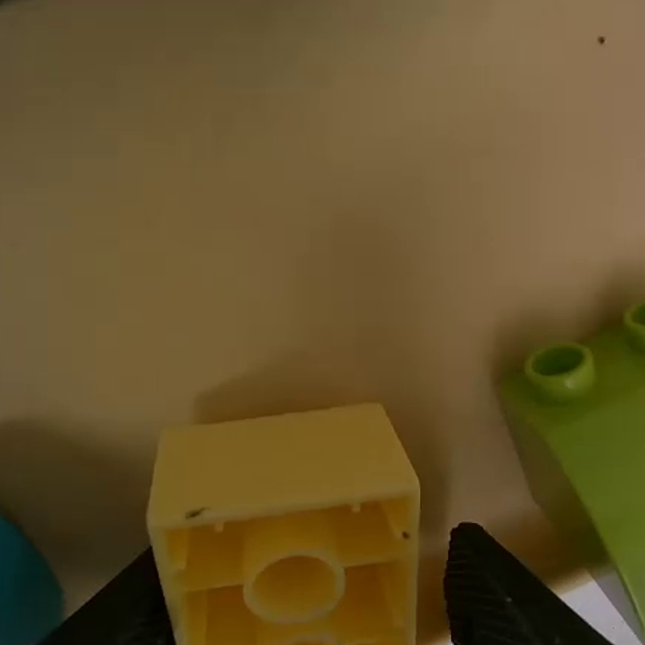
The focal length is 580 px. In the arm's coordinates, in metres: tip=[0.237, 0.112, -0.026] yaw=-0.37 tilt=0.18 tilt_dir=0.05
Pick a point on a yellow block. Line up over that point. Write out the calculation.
Yellow block: pixel (285, 463)
Going straight down, the gripper lands at: (322, 560)
Error right in the image ≈ -0.006 m
Error up in the image ≈ 0.028 m
Image right, in the arm's axes = (cos(yaw), sin(yaw)) = (cos(-0.37), sin(-0.37)) = (0.932, -0.362)
Image up, in the arm's axes = (-sin(yaw), cos(yaw)) = (0.362, 0.932)
Move = error right × image right + error up × image up = -0.006 × (0.932, -0.362) + 0.028 × (0.362, 0.932) = (0.005, 0.028) m
Goal = tip + move = (0.237, 0.112) + (0.005, 0.028) = (0.242, 0.140) m
Distance to move = √(0.005² + 0.028²) = 0.028 m
Already lined up (within 0.02 m)? 0.028 ≥ 0.02, so no
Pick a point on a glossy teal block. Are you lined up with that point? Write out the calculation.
Glossy teal block: pixel (0, 595)
Going straight down, the gripper lands at: (322, 560)
Error right in the image ≈ -0.044 m
Error up in the image ≈ 0.012 m (measured in the arm's xy plane; from this camera angle, the point appears below the landing spot)
Image right, in the arm's axes = (cos(yaw), sin(yaw)) = (cos(-0.37), sin(-0.37)) = (0.932, -0.362)
Image up, in the arm's axes = (-sin(yaw), cos(yaw)) = (0.362, 0.932)
Move = error right × image right + error up × image up = -0.044 × (0.932, -0.362) + 0.012 × (0.362, 0.932) = (-0.037, 0.027) m
Goal = tip + move = (0.237, 0.112) + (-0.037, 0.027) = (0.200, 0.139) m
Distance to move = √((-0.037)² + 0.027²) = 0.046 m
Lined up (within 0.02 m)? 0.046 ≥ 0.02, so no
